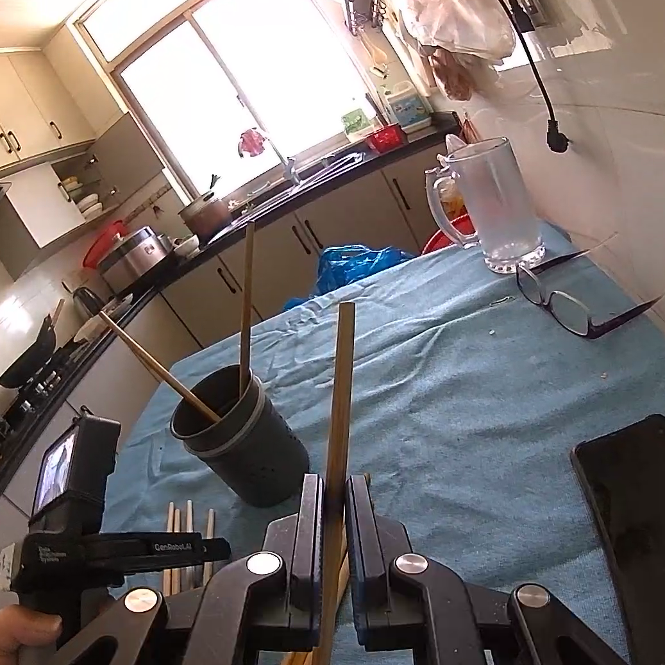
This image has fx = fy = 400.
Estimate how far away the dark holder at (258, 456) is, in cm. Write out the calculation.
Physical size ≈ 7.0 cm
Opposite edges: (215, 471), (276, 410)
Size in pixels = √((276 − 215)² + (471 − 410)²) = 86 px
Distance from the camera = focal length × physical size / size in pixels = 400 × 7.0 / 86 = 32.6 cm
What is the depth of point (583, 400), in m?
0.246
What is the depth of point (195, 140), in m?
1.768
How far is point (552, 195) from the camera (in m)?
0.656
